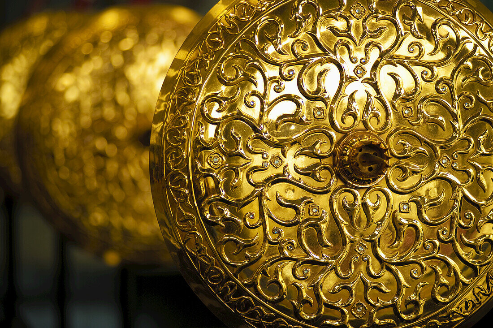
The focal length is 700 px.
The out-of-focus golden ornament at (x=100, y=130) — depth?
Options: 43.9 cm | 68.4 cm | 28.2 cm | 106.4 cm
106.4 cm
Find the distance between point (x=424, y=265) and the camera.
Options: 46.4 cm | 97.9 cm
97.9 cm
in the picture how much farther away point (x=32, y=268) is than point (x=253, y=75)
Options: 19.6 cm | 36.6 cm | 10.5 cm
19.6 cm
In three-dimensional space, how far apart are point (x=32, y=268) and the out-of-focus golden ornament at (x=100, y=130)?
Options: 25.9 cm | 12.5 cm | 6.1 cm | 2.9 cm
25.9 cm
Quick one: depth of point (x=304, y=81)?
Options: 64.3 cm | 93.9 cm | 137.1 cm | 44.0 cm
93.9 cm
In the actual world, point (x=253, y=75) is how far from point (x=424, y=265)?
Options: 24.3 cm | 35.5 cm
35.5 cm
